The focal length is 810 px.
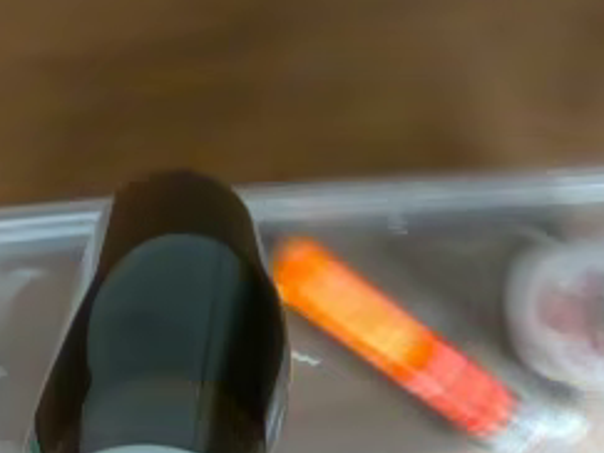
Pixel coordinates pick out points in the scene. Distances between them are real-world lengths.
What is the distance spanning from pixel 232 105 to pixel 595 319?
183 millimetres

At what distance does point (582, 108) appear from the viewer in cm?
44.0

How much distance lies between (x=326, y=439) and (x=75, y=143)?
0.183 meters

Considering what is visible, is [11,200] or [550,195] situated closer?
[11,200]

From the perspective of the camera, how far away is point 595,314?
35.4cm

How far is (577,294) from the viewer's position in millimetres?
367

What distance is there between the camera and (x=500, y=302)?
1.371ft

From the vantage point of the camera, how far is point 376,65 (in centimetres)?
41.1

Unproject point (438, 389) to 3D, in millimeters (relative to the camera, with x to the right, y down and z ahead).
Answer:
(59, 73, 371)

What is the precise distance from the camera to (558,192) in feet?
1.418

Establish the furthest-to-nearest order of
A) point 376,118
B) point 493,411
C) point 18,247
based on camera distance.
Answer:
point 376,118 > point 493,411 > point 18,247

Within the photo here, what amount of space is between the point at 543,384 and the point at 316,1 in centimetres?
21.7

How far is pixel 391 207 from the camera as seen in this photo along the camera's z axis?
0.406 meters

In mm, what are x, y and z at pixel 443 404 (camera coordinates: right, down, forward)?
(62, 81, 374)

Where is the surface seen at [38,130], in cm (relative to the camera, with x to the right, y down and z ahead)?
(-12.1, -4.4, 36.1)

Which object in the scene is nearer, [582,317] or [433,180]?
[582,317]

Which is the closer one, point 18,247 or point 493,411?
point 18,247

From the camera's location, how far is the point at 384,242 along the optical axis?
40.3 cm

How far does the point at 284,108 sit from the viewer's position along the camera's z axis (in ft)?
1.299

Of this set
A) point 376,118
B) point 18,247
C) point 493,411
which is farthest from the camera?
point 376,118

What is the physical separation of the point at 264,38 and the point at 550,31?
0.145m

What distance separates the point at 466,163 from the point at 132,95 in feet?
0.542

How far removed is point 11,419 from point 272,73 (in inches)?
7.98
